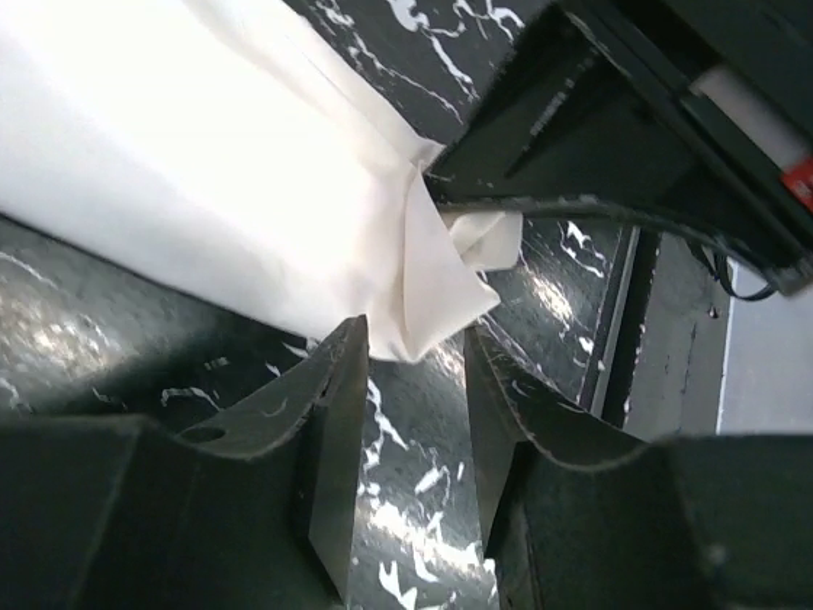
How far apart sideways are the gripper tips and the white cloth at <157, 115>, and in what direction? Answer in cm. left by 6.4
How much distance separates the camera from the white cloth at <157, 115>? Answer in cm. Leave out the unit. 13.7
